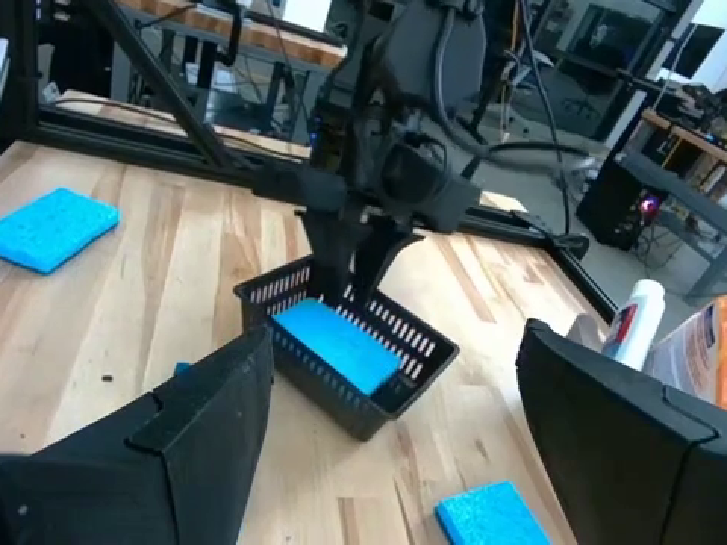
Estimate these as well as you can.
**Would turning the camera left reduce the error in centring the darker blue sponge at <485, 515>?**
no

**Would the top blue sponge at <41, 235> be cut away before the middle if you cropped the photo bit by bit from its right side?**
no

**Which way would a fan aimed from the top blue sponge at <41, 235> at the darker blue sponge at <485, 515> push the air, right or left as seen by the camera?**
right

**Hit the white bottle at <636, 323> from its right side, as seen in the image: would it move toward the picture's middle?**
yes

